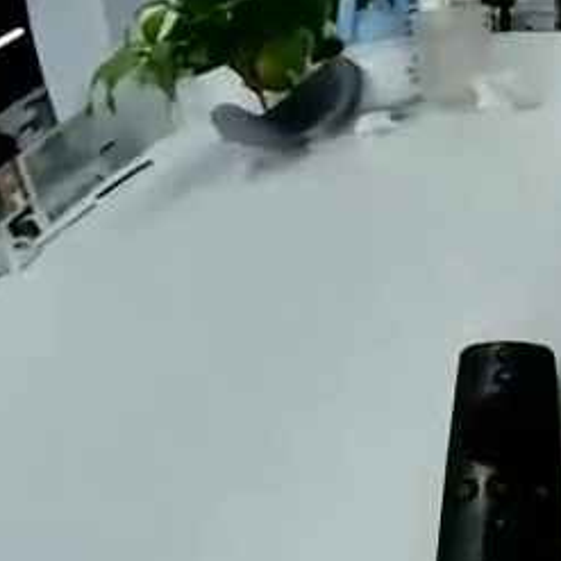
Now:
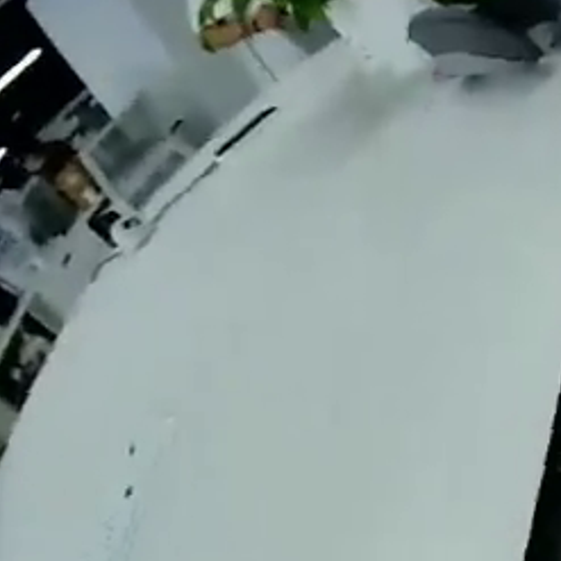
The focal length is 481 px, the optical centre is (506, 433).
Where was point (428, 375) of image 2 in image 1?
[102, 383]
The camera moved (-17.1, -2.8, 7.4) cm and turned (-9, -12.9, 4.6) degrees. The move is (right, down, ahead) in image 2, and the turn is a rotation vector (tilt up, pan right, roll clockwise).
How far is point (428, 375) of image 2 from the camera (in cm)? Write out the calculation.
In image 1: (102, 383)
Lens distortion: too large to triangulate
Estimated depth ≈ 19.5 cm
